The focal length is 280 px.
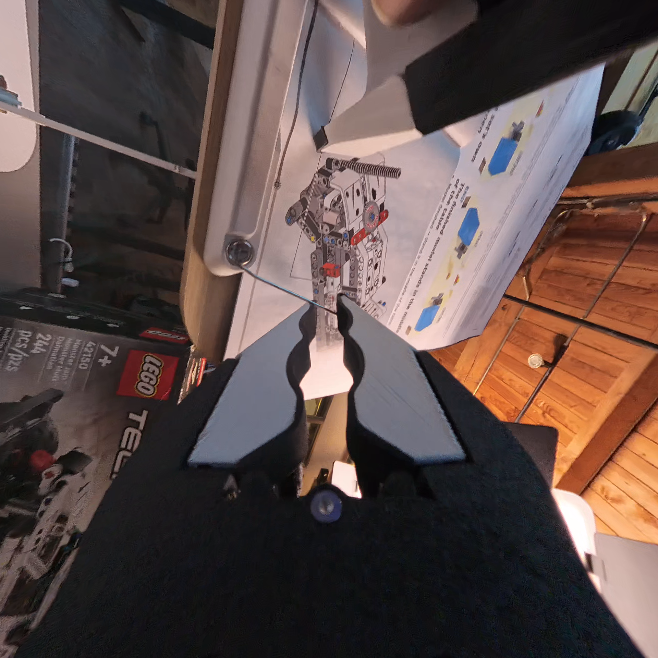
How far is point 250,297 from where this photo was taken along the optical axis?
0.463 ft

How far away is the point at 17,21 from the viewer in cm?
16.5

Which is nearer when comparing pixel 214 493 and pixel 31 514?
pixel 214 493

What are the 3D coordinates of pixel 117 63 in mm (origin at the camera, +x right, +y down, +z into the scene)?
(-1018, -1275, 1328)

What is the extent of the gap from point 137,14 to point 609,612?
230.3cm

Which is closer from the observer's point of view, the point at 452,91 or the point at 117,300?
the point at 452,91

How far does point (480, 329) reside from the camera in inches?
16.91

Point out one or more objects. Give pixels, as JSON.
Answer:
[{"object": "wire page-clip", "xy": [284, 290]}]

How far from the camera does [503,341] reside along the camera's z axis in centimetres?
296.1

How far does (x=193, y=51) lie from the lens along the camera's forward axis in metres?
2.122

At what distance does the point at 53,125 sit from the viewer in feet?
0.470

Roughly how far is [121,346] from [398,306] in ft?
0.650

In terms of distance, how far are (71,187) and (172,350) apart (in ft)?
5.255

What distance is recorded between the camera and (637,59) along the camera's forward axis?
7.285 feet

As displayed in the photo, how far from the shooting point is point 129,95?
58.53 inches

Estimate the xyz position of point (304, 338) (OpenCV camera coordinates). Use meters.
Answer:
(-0.009, 0.004, 0.104)

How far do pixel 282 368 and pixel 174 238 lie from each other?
265.4cm

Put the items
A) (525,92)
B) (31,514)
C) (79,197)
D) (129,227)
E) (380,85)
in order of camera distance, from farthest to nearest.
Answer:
(129,227), (79,197), (31,514), (380,85), (525,92)
